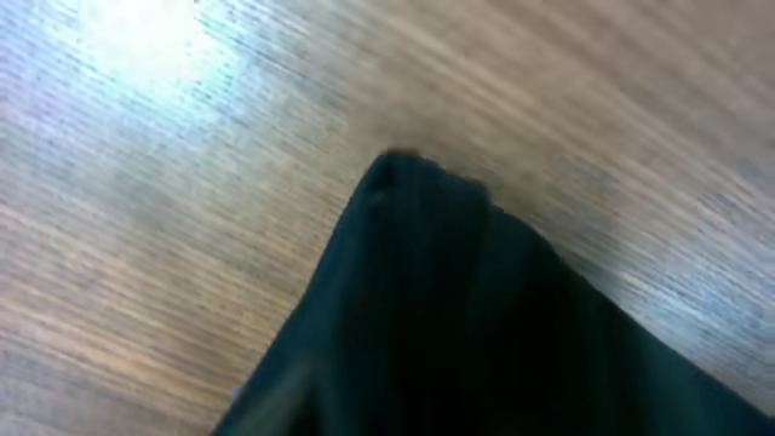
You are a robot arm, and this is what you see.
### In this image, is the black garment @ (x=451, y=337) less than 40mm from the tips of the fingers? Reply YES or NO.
YES

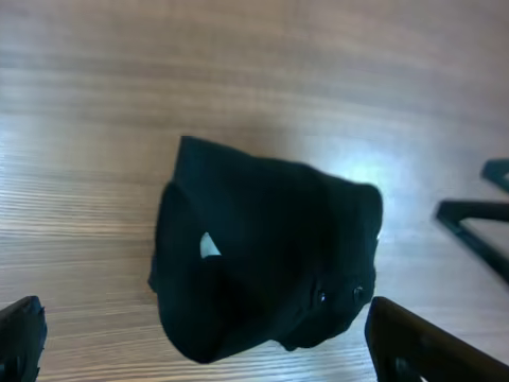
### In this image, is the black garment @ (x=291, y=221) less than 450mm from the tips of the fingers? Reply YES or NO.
YES

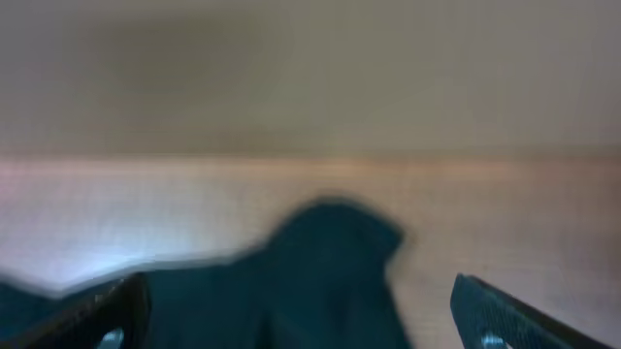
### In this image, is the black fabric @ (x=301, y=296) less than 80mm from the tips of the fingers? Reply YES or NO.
NO

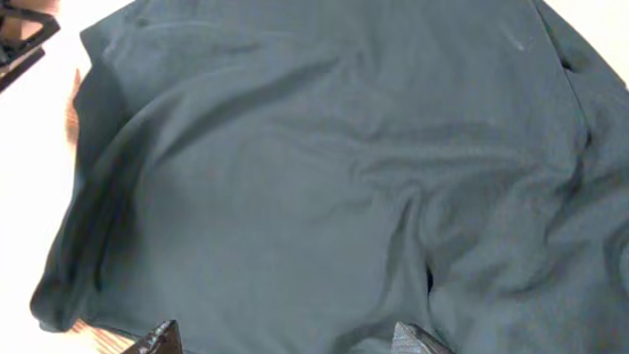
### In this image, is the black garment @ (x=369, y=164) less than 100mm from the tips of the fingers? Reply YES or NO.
NO

